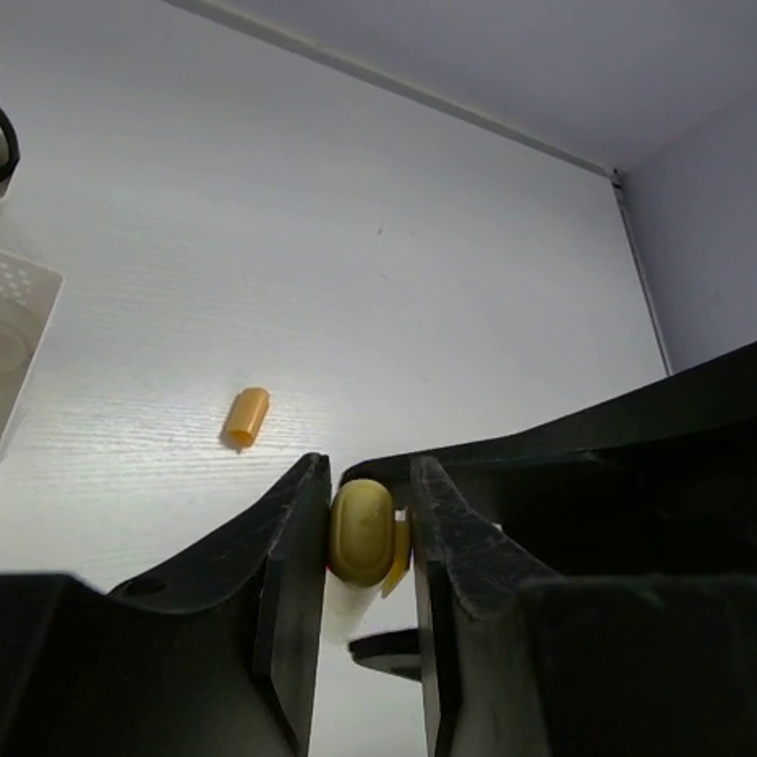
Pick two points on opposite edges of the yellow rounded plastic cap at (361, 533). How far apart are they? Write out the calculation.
Actual size ≈ 2.3 cm
Edges: (360, 586), (364, 480)
Apparent size = √((364 − 360)² + (586 − 480)²) = 106 px
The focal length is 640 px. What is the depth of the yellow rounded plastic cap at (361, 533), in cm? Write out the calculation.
Depth = focal length × actual size / apparent size = 640 × 2.3 / 106 = 13.9 cm
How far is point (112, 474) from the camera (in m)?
0.417
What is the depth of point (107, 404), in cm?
42.8
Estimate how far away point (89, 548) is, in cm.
39.5
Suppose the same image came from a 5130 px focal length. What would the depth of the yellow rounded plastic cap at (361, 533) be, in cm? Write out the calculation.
Depth = focal length × actual size / apparent size = 5130 × 2.3 / 106 = 111.3 cm
